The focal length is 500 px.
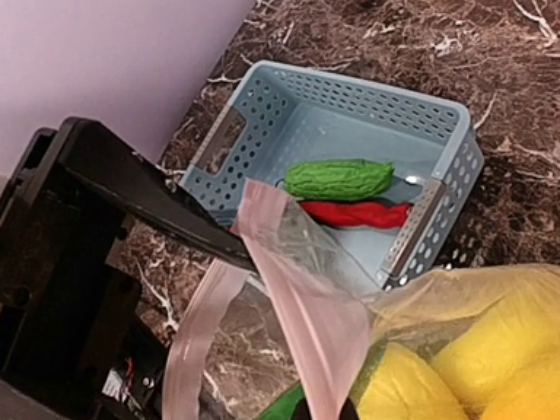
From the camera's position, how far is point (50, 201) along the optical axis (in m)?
0.159

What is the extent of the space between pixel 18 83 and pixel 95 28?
0.472 feet

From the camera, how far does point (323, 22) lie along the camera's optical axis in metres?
0.656

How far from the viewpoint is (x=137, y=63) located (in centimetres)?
74.9

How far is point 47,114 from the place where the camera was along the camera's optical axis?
680mm

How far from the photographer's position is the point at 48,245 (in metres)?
0.163

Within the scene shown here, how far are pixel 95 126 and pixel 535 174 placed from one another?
1.195ft

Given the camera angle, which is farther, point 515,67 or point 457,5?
point 457,5

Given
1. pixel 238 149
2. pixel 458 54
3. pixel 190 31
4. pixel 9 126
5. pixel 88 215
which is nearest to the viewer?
pixel 88 215

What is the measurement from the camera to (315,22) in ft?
2.182

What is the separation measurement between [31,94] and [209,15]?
1.073ft

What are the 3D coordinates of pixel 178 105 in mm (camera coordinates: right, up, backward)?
(-172, 173, -818)

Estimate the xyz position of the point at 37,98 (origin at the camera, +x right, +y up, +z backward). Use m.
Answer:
(-0.359, 0.155, -0.663)

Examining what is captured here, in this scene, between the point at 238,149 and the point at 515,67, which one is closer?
the point at 515,67

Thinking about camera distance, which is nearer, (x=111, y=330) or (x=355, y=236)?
(x=111, y=330)

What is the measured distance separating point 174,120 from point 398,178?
0.471m

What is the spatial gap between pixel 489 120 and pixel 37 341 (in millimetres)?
419

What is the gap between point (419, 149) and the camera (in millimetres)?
473

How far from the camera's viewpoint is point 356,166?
470 millimetres

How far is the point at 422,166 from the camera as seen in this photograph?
0.464m

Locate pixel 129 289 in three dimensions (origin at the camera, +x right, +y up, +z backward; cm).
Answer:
(-6.3, -3.4, -20.1)

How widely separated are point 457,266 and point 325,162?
16.6 centimetres

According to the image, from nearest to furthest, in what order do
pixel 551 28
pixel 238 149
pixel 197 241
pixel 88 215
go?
pixel 197 241 < pixel 88 215 < pixel 551 28 < pixel 238 149
